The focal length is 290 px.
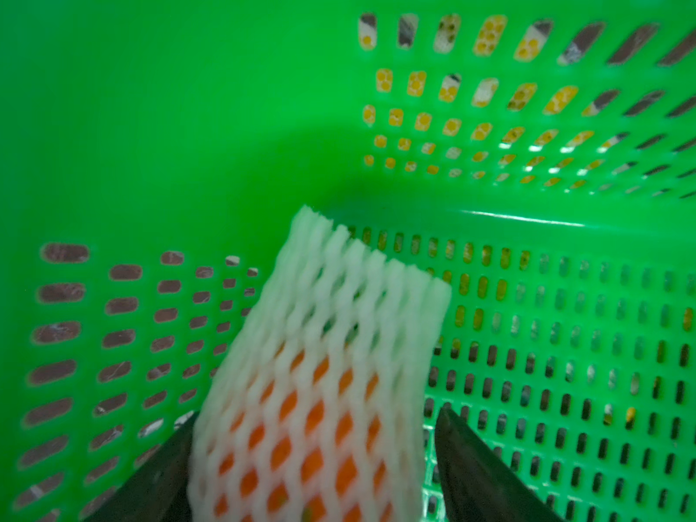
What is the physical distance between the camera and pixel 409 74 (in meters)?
0.069

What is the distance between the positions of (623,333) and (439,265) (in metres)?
0.067

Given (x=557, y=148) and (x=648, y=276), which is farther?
(x=648, y=276)

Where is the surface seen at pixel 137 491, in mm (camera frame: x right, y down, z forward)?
(-46, 47, 60)

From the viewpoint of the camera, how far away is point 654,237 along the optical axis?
11.2cm

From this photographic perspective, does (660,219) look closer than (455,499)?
No

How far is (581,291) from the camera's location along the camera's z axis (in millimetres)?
116

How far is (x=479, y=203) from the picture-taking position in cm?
11.6

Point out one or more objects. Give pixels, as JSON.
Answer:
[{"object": "foam net", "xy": [326, 306]}, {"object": "orange", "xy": [311, 465]}]

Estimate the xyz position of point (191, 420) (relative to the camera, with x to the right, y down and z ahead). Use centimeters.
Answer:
(-4.4, 4.2, 7.8)

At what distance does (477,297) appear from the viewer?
4.68 inches

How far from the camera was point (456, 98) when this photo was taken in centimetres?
7.4

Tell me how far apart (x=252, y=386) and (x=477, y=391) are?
9.1 cm

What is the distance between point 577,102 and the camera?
0.072 m

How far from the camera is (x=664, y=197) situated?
103 millimetres

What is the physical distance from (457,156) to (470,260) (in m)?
0.040

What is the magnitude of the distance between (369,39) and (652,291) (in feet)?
0.413

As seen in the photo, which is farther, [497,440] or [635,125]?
[497,440]
